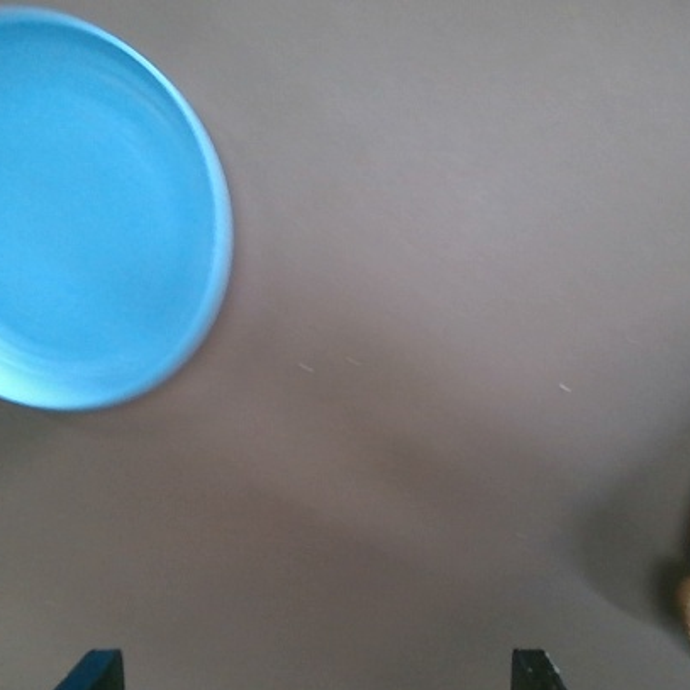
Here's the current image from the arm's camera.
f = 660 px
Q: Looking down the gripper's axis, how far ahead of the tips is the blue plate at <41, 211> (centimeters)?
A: about 20.7cm
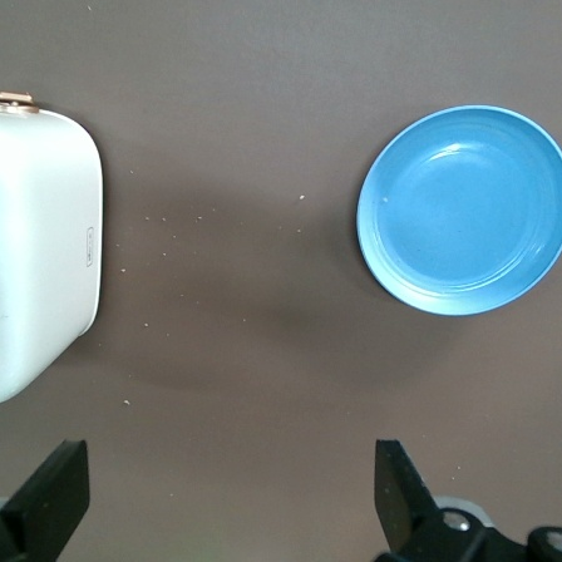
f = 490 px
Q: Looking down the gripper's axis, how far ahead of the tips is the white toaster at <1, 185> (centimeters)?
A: about 16.9cm
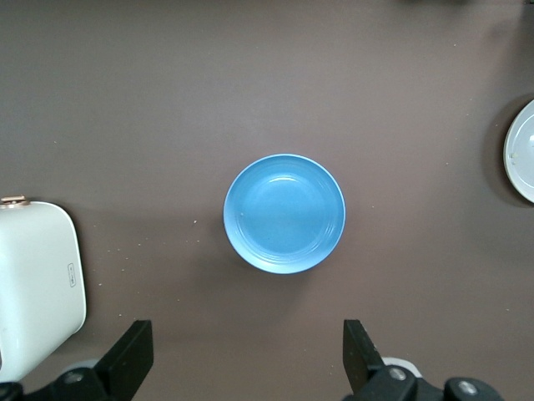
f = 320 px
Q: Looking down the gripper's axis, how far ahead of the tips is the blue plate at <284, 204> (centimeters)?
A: about 38.2cm
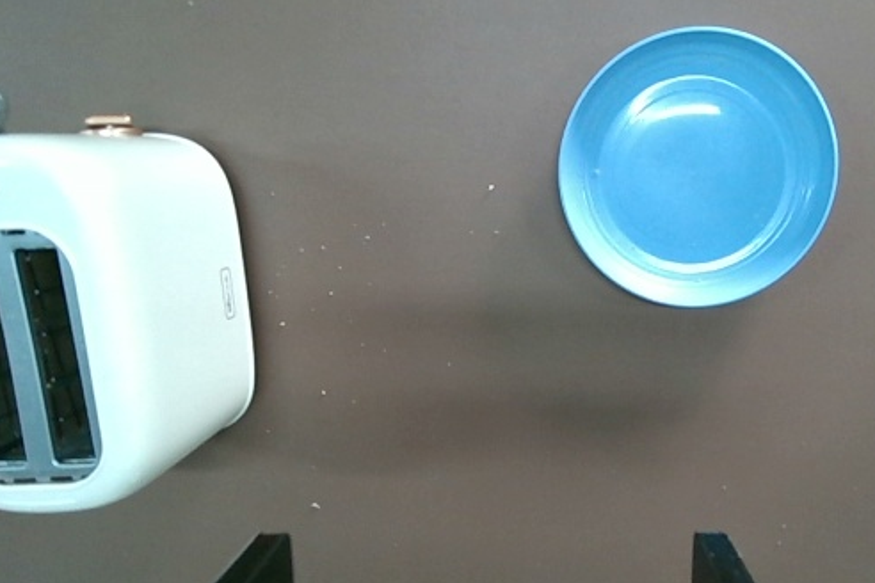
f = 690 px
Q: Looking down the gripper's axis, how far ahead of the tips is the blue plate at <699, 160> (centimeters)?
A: about 35.6cm
